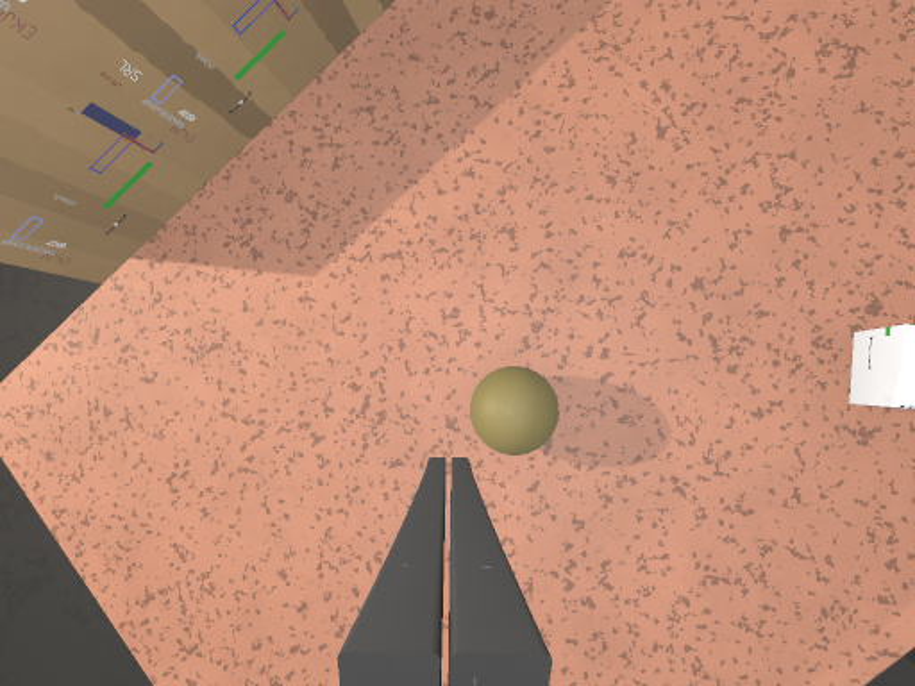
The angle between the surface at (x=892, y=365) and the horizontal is 90 degrees.
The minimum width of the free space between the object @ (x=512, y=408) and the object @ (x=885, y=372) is 7 inches.
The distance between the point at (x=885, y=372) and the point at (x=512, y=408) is 8 inches.
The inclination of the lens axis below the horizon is 79 degrees.
